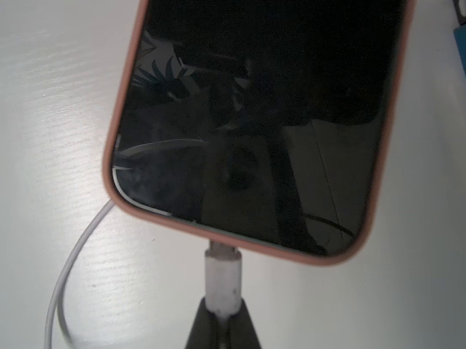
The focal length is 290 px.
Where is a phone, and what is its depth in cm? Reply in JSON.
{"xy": [248, 135], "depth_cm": 7.4}
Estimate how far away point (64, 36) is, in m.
0.182
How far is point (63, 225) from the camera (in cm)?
18.8
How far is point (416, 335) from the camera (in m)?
0.203
